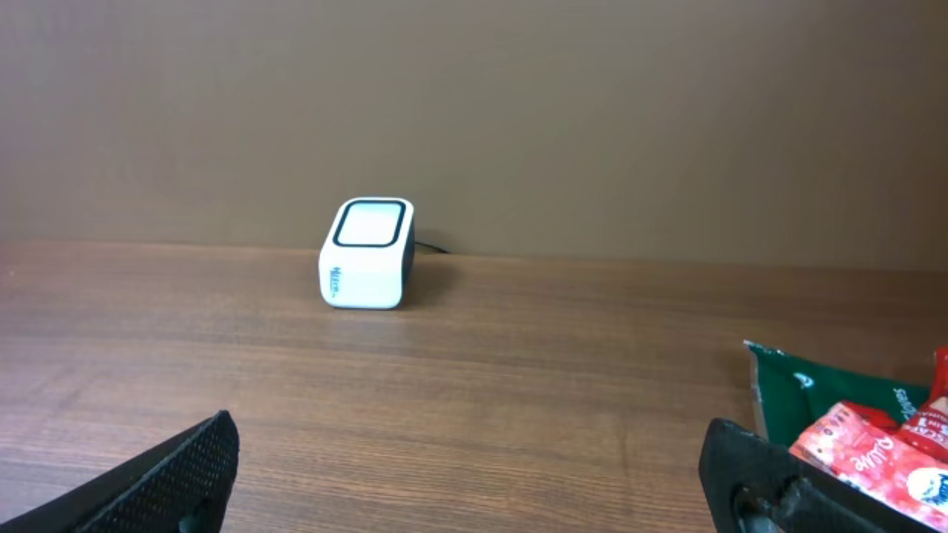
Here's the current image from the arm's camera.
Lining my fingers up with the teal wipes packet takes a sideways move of 0.256 m to the right.
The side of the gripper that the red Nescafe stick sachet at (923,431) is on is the right.
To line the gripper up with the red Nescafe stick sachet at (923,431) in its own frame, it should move 0.299 m to the right and 0.160 m down.
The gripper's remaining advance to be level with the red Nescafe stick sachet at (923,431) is 0.172 m.
